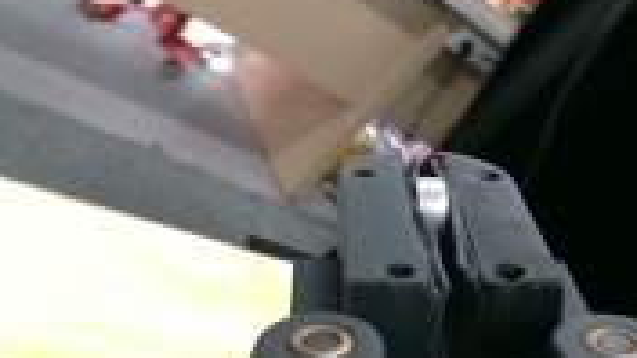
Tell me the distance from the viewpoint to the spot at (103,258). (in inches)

Maybe 15.6 inches.

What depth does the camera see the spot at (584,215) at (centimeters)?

Depth: 149.0 centimeters.

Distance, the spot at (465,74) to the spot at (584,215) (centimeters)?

Approximately 64.2 centimeters.

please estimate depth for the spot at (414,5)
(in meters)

1.862 meters from the camera.

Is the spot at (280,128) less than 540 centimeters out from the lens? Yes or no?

yes

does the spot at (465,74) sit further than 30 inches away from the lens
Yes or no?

yes

